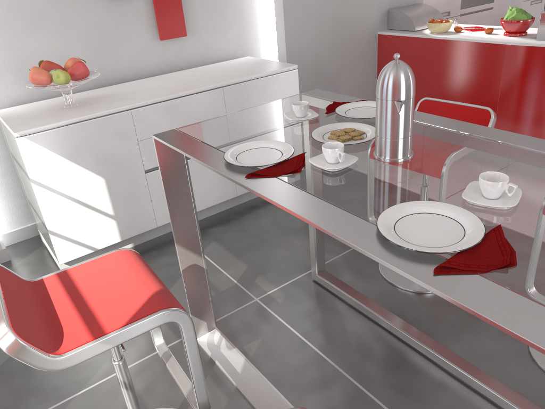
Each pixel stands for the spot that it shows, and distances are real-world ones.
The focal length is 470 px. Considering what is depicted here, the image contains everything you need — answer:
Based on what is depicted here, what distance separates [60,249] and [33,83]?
922 millimetres

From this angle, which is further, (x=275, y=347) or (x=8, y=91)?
(x=8, y=91)

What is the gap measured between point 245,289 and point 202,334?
401 millimetres

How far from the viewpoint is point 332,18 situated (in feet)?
12.7

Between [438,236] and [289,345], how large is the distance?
130 centimetres

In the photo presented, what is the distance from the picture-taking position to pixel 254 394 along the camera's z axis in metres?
1.86

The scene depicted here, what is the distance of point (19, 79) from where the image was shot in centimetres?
286

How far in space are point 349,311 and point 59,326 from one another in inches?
55.8

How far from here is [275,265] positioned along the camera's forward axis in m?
2.67

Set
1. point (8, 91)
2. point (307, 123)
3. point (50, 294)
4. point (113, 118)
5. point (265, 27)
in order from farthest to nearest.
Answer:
point (265, 27)
point (8, 91)
point (113, 118)
point (307, 123)
point (50, 294)

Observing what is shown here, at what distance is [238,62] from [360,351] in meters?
2.29

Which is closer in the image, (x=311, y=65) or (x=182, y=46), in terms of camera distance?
(x=182, y=46)

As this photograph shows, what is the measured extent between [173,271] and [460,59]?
2.70 meters

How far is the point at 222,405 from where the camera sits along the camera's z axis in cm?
185

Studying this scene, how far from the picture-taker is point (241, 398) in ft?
6.15

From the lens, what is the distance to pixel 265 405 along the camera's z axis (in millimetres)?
1807

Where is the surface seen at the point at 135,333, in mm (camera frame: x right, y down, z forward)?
(-350, 329, 1209)

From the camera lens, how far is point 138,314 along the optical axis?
123 centimetres

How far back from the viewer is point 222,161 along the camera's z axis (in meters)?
1.44

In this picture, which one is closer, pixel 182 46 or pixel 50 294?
pixel 50 294

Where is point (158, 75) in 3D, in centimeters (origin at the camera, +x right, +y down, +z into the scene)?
(-79, -89, 328)

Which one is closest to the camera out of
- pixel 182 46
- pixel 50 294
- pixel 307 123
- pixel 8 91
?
pixel 50 294

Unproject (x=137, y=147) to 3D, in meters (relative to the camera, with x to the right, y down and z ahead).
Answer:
(-0.78, -0.33, 2.73)
